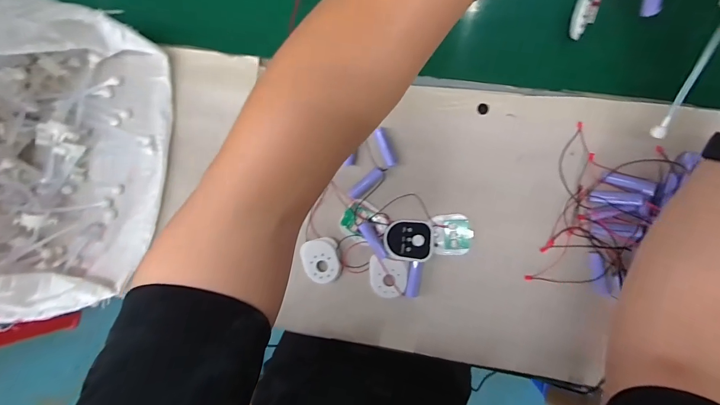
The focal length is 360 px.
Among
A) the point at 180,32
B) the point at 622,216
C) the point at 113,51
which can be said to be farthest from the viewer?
the point at 180,32

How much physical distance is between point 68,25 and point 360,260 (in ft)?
1.420

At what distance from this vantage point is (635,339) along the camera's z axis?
302mm

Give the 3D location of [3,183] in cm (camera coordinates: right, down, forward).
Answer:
(-46.7, -2.4, 46.9)

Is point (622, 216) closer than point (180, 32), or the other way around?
point (622, 216)

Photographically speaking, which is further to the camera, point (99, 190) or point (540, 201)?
point (99, 190)

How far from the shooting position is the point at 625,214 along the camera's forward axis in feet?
1.350

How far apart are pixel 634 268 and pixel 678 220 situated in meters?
0.054

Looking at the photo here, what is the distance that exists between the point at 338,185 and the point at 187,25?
1.406 feet

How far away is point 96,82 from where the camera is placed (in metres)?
0.491

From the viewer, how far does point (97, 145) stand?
49.7cm

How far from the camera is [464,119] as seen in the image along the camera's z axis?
17.33 inches

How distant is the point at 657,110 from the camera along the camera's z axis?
1.313 feet

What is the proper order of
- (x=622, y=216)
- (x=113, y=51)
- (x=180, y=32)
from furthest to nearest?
(x=180, y=32) > (x=113, y=51) > (x=622, y=216)

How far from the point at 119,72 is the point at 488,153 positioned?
0.510 m

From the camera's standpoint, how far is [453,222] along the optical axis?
0.435m

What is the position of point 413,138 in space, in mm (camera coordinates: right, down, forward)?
(67, -80, 445)

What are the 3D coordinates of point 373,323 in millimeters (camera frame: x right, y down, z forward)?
(17, 156, 460)

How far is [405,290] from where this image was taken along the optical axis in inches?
17.31

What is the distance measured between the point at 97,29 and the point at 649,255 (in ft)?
2.118

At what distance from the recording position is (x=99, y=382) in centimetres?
17.0

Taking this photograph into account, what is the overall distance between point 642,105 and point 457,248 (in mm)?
261

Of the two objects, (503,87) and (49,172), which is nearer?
(503,87)
